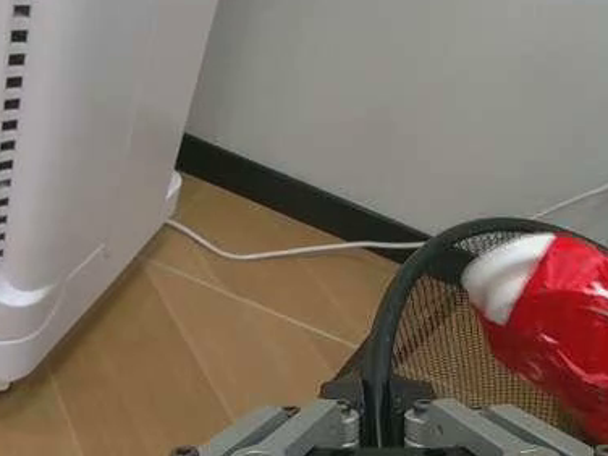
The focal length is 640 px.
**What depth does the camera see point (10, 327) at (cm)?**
47.0 cm.

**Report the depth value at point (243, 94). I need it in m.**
0.920 m.

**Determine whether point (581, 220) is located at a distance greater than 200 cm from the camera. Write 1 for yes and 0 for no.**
0

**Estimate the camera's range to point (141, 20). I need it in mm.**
452 mm.

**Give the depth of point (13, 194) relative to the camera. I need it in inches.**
16.7 in.

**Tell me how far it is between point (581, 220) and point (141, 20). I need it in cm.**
67.5 cm.

